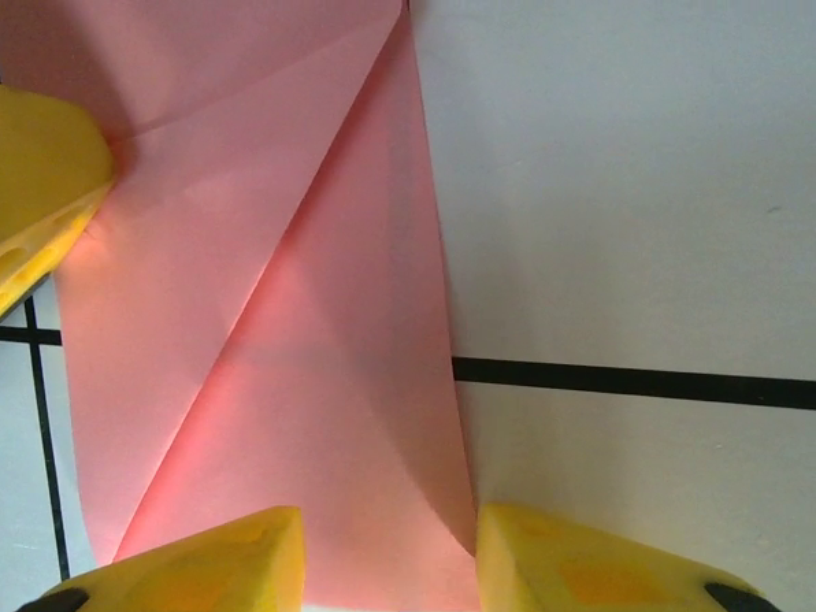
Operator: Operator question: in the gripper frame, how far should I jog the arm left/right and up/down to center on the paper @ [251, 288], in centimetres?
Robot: 2.7 cm left, 3.4 cm up
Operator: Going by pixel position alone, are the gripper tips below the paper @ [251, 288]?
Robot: yes
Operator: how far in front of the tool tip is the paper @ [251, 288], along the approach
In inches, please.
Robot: 1.2 in
